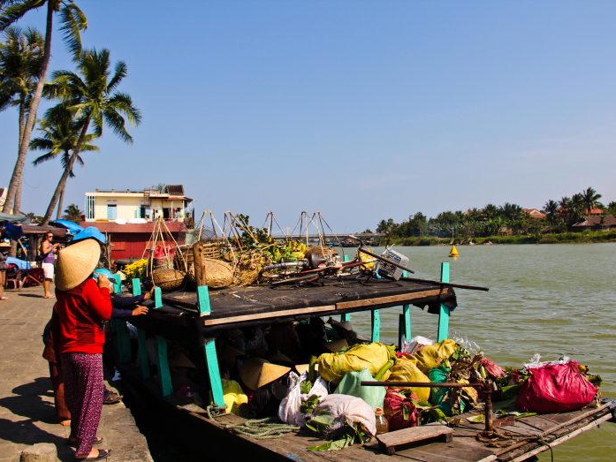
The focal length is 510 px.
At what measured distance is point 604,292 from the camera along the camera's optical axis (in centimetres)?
1940

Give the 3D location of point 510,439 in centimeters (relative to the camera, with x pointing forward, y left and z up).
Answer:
(387, -154, -158)

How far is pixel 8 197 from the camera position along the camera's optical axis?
16.1 metres

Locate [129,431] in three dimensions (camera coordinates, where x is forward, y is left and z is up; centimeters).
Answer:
(470, 161, -182)

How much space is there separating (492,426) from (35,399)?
15.3ft

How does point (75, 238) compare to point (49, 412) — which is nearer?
point (75, 238)

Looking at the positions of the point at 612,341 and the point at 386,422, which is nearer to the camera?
the point at 386,422

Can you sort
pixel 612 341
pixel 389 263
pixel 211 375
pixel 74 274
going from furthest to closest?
pixel 612 341, pixel 389 263, pixel 211 375, pixel 74 274

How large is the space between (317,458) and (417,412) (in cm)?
113

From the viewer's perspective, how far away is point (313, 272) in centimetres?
606

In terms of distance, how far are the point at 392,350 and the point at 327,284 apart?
3.78 ft

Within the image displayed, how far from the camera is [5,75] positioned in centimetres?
1947

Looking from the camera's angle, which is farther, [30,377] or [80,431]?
[30,377]

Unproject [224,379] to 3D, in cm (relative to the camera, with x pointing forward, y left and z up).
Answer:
(510, 83, -147)

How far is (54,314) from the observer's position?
4.37 meters

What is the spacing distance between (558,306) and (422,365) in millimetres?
13705

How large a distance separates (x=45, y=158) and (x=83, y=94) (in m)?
8.33

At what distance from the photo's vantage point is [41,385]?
6.14 meters

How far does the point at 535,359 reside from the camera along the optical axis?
5.30 m

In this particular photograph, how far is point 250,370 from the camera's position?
4.99m

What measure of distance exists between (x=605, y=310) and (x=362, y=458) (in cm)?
1479

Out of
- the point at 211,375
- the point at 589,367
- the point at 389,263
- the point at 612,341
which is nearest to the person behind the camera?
the point at 211,375

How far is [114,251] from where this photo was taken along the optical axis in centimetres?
3369
